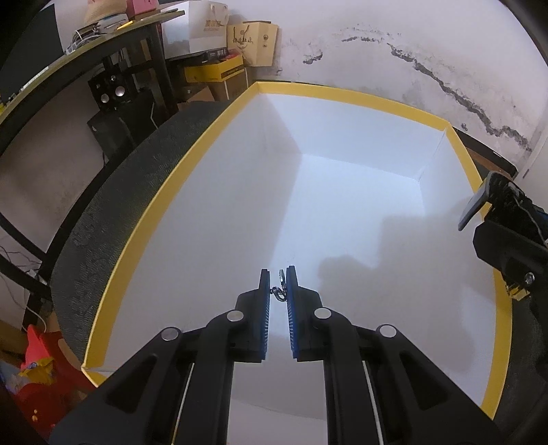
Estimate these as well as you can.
What depth does the camera see point column 343, row 176 at? [cm] Answer in a sentence. Answer: Relative to the camera, point column 343, row 176 sits at a depth of 26.0 centimeters.
What's the range from the camera to point column 166, row 115? [cm] Answer in a sentence. Answer: Point column 166, row 115 has a depth from the camera of 84.6 centimeters.
distance point column 343, row 176 and point column 280, row 210
[cm] Answer in a sentence. Answer: As the crow flies, point column 343, row 176 to point column 280, row 210 is 9.8 centimeters.
How far back from the lens is point column 301, row 233? [cm] Answer in a sentence. Answer: From where the picture was taken, point column 301, row 233 is about 21.9 centimeters away.
